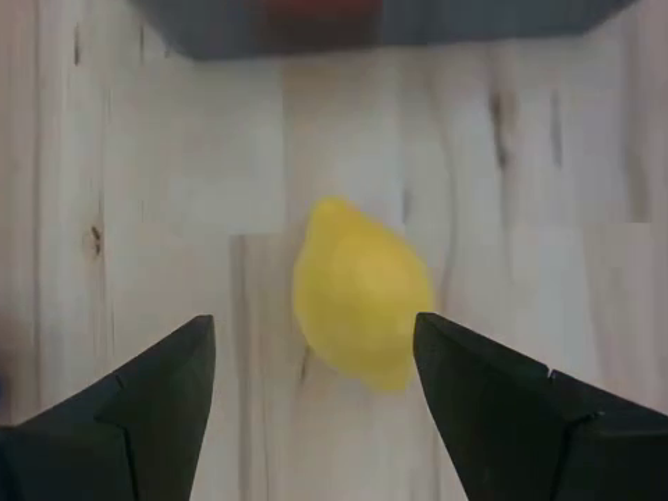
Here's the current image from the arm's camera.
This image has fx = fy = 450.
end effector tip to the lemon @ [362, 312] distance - 1.0 in
